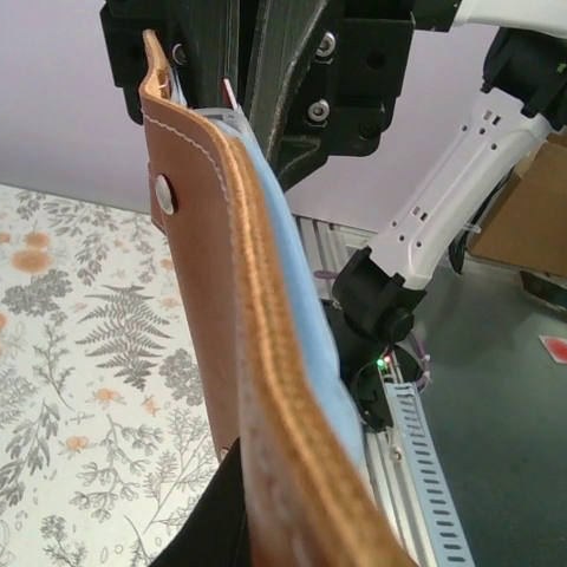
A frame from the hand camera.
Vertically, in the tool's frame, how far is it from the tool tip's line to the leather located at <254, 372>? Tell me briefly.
About 34 mm up.

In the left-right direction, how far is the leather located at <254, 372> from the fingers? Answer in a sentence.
My estimate is 4 mm to the left.

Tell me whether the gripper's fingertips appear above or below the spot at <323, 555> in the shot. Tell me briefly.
In the shot, the gripper's fingertips are above the spot at <323, 555>.

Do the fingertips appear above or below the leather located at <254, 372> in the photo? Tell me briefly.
In the photo, the fingertips are below the leather located at <254, 372>.

